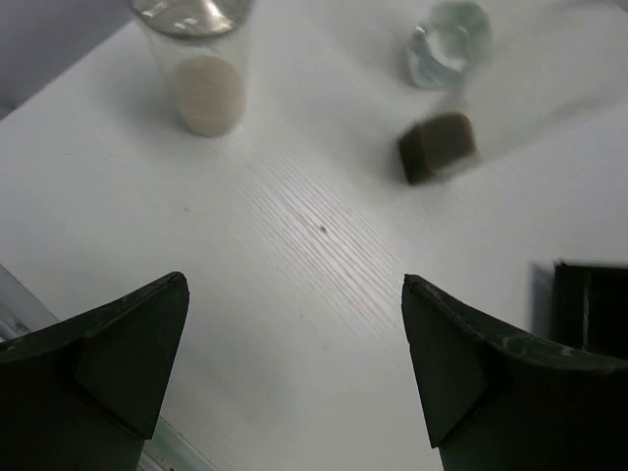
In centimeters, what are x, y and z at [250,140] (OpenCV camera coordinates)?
(-5.0, -8.8, 34.3)

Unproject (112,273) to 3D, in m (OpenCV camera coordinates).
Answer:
(-0.159, 0.028, 0.313)

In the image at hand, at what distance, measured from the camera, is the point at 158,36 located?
197 mm

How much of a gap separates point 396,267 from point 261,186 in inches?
5.63

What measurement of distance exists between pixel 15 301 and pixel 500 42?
1.674 feet

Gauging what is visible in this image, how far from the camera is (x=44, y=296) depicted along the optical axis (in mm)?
304

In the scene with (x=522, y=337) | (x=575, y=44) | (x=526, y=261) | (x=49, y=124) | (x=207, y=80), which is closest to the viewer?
(x=522, y=337)

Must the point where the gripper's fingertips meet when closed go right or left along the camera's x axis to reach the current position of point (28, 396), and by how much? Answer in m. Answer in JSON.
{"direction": "left", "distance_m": 0.043}

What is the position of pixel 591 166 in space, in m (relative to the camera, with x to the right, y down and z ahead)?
(0.299, -0.077, 0.400)

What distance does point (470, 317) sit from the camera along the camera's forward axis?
98 mm

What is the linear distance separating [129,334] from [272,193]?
0.249 meters

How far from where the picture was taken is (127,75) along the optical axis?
0.330m

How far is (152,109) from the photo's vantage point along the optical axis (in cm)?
33.1

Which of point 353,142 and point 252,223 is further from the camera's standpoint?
point 353,142

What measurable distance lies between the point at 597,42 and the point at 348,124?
11.90 inches

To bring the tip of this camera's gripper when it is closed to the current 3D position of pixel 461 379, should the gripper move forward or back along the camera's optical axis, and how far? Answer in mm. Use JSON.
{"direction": "back", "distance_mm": 59}

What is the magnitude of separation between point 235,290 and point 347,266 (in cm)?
10.2

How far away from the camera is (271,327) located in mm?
331

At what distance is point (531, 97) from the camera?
15.59 inches

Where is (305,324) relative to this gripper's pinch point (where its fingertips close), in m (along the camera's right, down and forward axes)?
(0.005, 0.057, 0.186)

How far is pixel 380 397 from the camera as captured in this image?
13.42 inches

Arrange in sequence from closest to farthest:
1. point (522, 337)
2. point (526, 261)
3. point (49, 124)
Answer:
point (522, 337) < point (49, 124) < point (526, 261)

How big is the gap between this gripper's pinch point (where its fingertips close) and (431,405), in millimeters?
64

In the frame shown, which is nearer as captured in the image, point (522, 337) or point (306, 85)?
point (522, 337)

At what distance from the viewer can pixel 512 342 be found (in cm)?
8.0

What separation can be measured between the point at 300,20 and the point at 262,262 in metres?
0.231

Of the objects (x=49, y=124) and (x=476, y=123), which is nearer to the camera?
(x=49, y=124)
